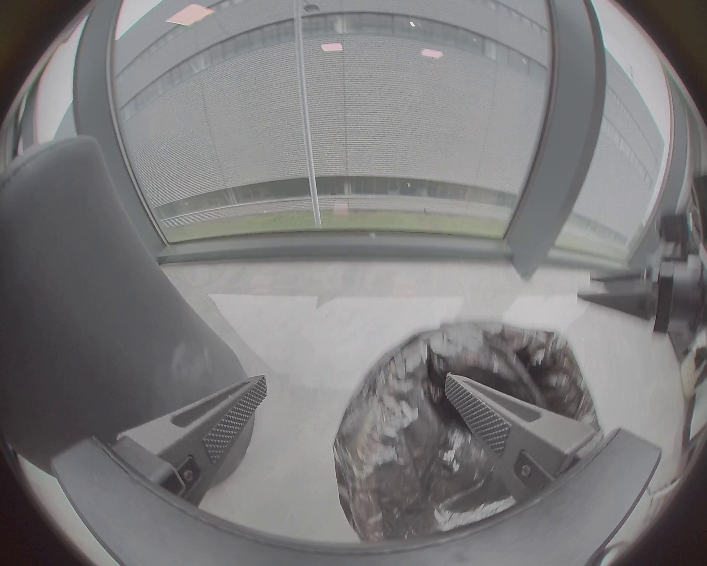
Prompt: Depth reading at the spot at pixel [525, 299]?
Response: I'd estimate 18.4 inches.

Prompt: The spot at pixel [243, 228] — depth?
Response: The depth is 23.8 inches.

Prompt: Under 8.9 inches from the camera, the spot at pixel [270, 152]? True or false?
Response: false

